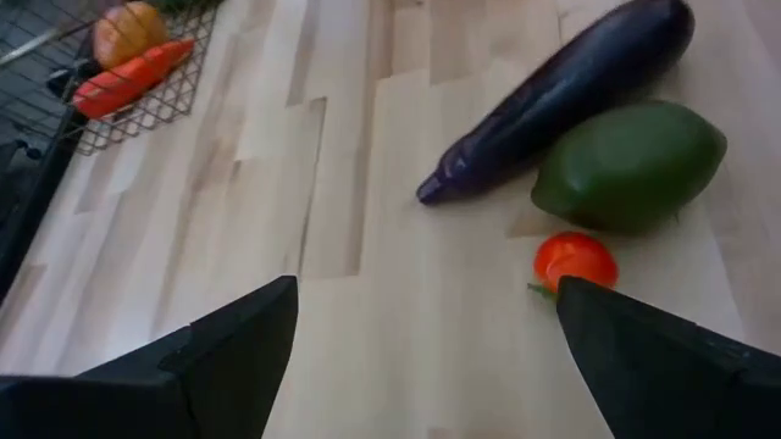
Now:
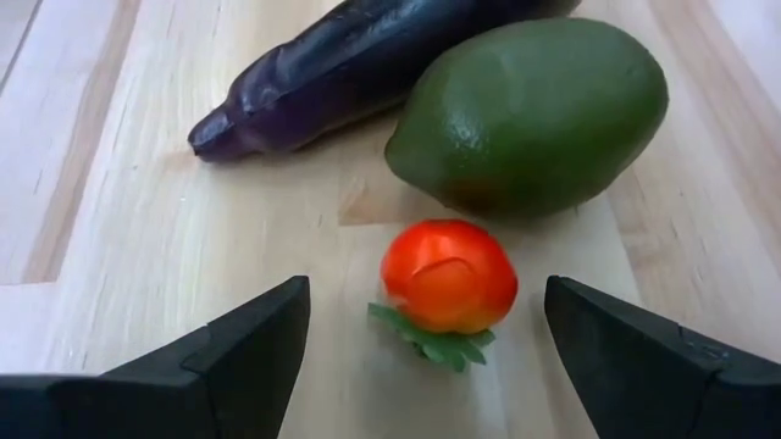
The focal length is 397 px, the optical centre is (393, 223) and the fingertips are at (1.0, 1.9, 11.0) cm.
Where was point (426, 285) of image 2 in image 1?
[558, 272]
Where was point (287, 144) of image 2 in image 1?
[472, 191]
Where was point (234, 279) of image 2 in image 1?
[449, 271]
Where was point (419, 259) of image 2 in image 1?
[553, 257]
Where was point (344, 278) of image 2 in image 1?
[511, 269]
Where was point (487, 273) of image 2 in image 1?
[595, 264]
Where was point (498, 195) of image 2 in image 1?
[601, 218]
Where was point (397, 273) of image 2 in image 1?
[541, 265]
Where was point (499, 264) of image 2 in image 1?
[604, 258]
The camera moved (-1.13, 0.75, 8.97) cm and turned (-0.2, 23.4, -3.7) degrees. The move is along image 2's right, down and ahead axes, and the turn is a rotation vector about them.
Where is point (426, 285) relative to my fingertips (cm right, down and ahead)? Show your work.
Match in image 1: (558, 272)
Lens distortion: small
Corrected for the turn = (558, 272) rotated by (0.2, -23.4, 3.7) degrees = (384, 272)
Parallax in x = 384 − 426 = -42 px
Pixels from centre = 384 − 393 = -9 px
Depth = (focal length × move right − pixels from centre × move ahead) ÷ parallax = (397 × (-1.13) − (-9) × 8.97) ÷ (-42) = (-448.61 − (-80.73)) ÷ (-42) = -367.88 ÷ (-42) = 8.8 cm
Right of the camera = (x − centre x) × depth ÷ focal length = (426 − 393) × 8.8 ÷ 397 = 0.7 cm
Down from the camera = (y − centre y) × depth ÷ focal length = (285 − 223) × 8.8 ÷ 397 = 1.4 cm
From the fingertips = (right, down, depth) − fingertips = (0.7, 1.4, 8.8) − (1.0, 1.9, 11.0) = (-0.3, -0.5, -2.2) cm
If I closed now, would that point be between the fingertips? maybe
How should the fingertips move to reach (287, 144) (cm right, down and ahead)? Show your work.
Match in image 1: (472, 191)
Lens distortion: small
Corrected for the turn = (472, 191) rotated by (0.2, -23.4, 3.7) degrees = (310, 189)
Parallax in y = 189 − 144 = 45 px
Pixels from centre = 189 − 223 = -34 px
Depth = (focal length × move down − pixels from centre × move ahead) ÷ parallax = (397 × 0.75 − (-34) × 8.97) ÷ 45 = (297.75 − (-304.98)) ÷ 45 = 602.73 ÷ 45 = 13.4 cm
Right of the camera = (x − centre x) × depth ÷ focal length = (287 − 393) × 13.4 ÷ 397 = -3.6 cm
Down from the camera = (y − centre y) × depth ÷ focal length = (144 − 223) × 13.4 ÷ 397 = -2.7 cm
From the fingertips = (right, down, depth) − fingertips = (-3.6, -2.7, 13.4) − (1.0, 1.9, 11.0) = (-4.6, -4.6, 2.4) cm
If I closed now, would that point be between the fingertips? no
